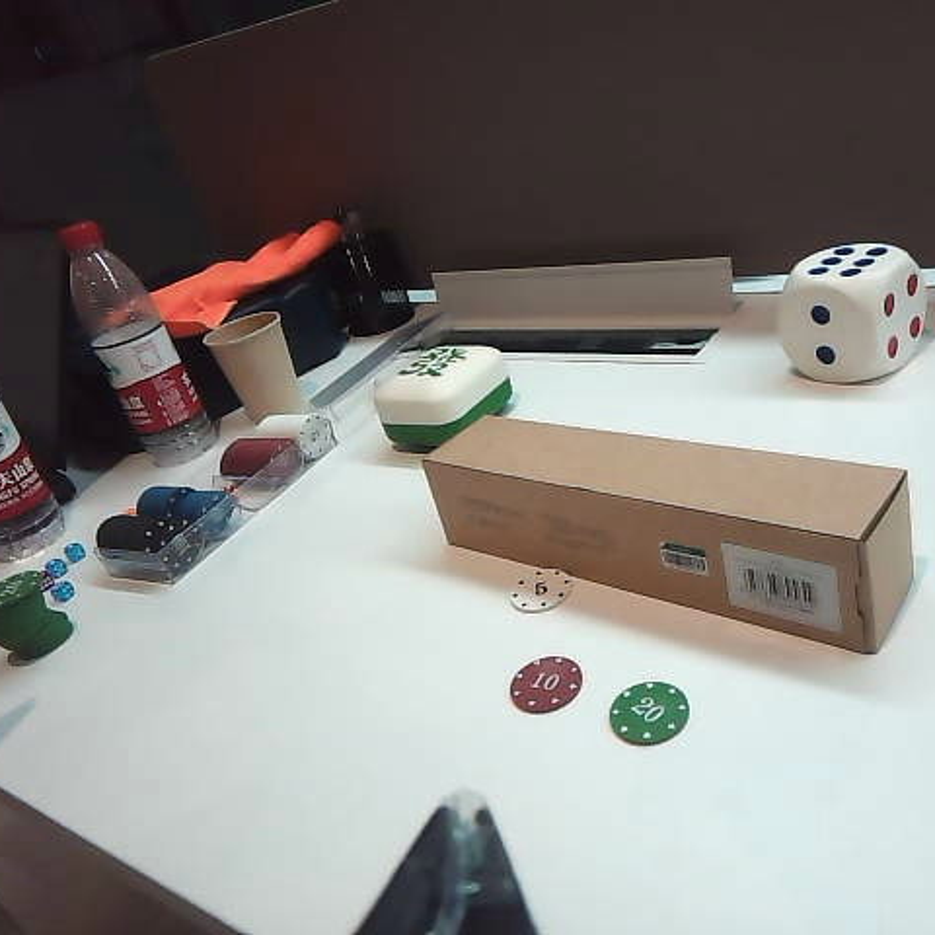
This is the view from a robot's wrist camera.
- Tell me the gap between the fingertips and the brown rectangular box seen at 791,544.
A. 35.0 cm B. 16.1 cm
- A
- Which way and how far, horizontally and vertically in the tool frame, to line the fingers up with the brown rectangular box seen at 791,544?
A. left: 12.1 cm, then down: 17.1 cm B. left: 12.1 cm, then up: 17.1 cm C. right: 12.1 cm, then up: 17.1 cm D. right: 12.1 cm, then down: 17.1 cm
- D
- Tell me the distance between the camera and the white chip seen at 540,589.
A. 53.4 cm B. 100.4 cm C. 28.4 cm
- A
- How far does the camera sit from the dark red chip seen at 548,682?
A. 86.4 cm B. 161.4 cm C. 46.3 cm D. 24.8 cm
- C
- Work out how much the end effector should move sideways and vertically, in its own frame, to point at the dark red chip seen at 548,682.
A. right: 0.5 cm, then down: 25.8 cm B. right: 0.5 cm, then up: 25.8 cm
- A
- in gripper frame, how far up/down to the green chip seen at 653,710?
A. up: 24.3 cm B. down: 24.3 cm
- B
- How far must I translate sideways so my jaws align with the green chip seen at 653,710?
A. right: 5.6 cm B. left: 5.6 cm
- A
